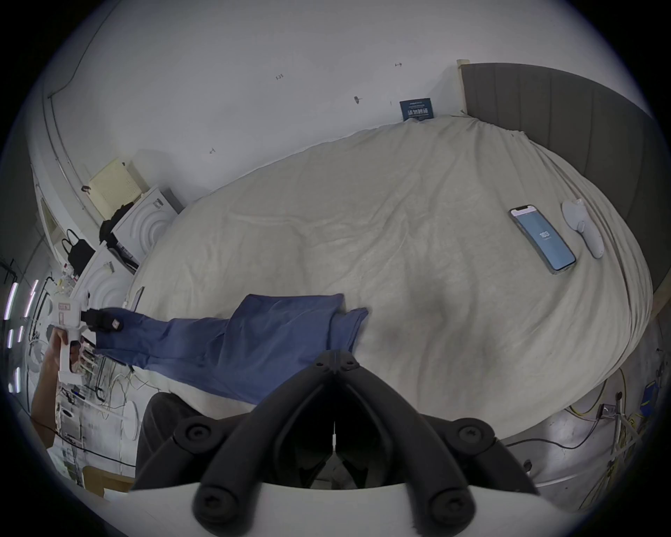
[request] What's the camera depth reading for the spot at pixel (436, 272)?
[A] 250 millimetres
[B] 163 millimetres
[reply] [A]
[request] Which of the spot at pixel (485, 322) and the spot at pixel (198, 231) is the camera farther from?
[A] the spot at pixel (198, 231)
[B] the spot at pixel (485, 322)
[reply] [A]
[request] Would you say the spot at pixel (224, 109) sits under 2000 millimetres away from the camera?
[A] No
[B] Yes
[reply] [B]
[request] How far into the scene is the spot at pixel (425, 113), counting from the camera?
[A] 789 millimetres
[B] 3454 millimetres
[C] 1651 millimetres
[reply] [A]
